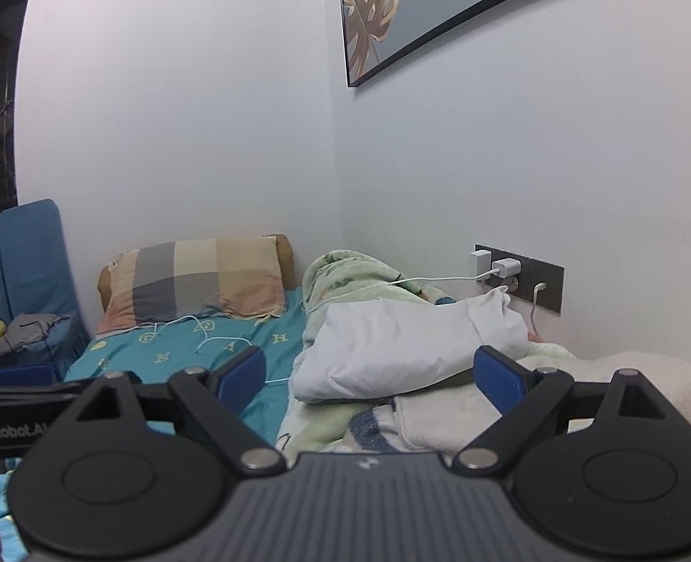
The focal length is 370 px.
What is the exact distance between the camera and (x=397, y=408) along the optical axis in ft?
1.326

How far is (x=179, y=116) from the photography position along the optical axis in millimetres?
1376

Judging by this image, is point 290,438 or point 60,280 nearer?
point 290,438

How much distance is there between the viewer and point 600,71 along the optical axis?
0.409 m

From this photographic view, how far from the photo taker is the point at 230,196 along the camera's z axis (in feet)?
4.982

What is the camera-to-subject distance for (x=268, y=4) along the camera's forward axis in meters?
1.354

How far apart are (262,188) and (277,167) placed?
11.3cm

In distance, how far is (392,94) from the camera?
3.412 feet

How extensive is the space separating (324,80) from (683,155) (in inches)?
59.89

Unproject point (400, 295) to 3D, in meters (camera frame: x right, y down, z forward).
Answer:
(0.094, 0.025, 0.640)

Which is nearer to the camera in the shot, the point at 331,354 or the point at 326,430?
the point at 326,430

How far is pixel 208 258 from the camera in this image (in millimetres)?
1344

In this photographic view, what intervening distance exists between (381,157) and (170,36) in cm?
113.2

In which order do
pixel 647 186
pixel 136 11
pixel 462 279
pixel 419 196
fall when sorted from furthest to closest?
pixel 136 11
pixel 419 196
pixel 462 279
pixel 647 186

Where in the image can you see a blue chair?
[17, 272]

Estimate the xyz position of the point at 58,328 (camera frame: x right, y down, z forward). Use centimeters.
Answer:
(-113.5, 20.0, 114.6)

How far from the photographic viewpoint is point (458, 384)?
43.0 cm

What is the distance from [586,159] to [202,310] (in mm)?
1189
